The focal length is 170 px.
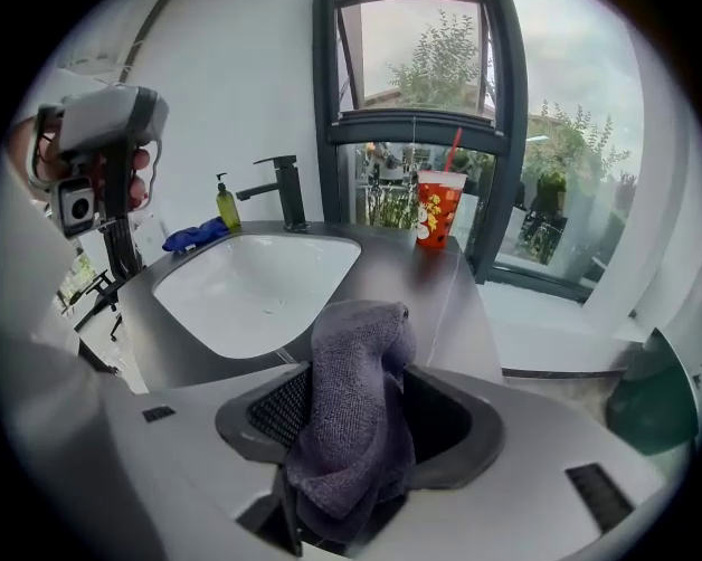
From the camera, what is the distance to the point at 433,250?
0.298 meters

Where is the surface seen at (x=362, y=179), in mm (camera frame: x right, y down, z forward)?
(59, -520, 793)

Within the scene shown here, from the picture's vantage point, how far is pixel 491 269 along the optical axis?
0.730m

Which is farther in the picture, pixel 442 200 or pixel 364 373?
pixel 442 200

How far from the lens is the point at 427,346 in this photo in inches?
5.80

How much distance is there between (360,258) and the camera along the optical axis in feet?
0.922

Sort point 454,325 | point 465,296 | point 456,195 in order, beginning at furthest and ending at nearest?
point 456,195 → point 465,296 → point 454,325

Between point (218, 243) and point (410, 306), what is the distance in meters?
0.525

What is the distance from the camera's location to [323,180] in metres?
0.698

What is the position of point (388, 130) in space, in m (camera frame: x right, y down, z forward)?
(0.151, -0.613, 0.549)

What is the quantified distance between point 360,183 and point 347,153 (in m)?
0.168

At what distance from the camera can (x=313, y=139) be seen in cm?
57.0

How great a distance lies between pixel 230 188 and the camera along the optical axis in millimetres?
615

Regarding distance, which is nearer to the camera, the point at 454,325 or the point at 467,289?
the point at 454,325

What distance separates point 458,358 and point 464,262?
0.197 m

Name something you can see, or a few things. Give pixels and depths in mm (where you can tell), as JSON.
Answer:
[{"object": "sink", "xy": [261, 287]}, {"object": "purple cloth", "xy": [356, 409]}, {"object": "green soap bottle", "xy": [227, 206], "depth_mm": 470}, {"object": "faucet", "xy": [286, 187], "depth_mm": 362}]

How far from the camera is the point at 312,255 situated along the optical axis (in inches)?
13.68

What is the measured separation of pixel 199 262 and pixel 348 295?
0.414 m
